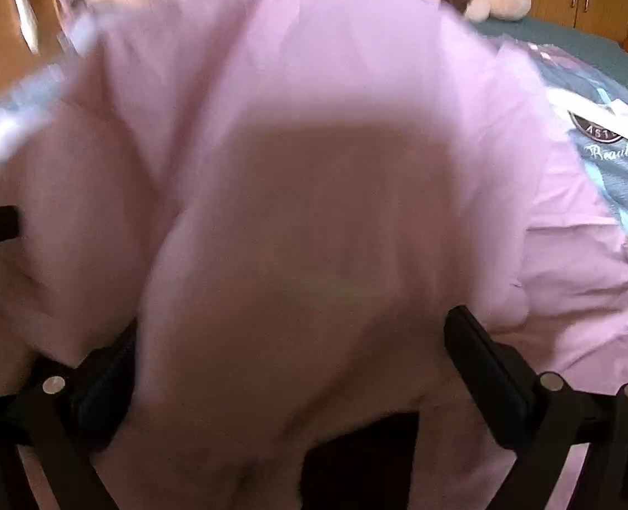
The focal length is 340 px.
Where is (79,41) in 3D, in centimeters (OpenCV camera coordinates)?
(-61.8, -53.6, 60.2)

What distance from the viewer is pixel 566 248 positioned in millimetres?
135

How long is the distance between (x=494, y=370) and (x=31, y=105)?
0.751 m

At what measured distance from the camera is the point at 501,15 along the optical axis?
1.981 feet

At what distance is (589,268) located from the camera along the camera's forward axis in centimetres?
12.3

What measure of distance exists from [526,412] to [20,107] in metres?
0.794

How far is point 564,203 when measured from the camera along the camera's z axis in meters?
0.151

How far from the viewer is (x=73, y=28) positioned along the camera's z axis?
0.607m

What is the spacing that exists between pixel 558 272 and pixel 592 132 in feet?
0.887

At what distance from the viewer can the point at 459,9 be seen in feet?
1.901

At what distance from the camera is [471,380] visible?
9.1 centimetres

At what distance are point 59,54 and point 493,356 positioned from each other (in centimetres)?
108.8

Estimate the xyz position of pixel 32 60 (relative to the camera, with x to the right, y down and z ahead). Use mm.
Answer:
(-729, -471, 541)

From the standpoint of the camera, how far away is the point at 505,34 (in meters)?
0.534

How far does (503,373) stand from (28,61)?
40.54 inches

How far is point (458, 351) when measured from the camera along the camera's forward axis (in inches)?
3.95

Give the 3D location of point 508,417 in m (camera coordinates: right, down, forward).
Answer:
(0.048, 0.042, 0.069)

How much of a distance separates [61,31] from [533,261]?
43.59 inches
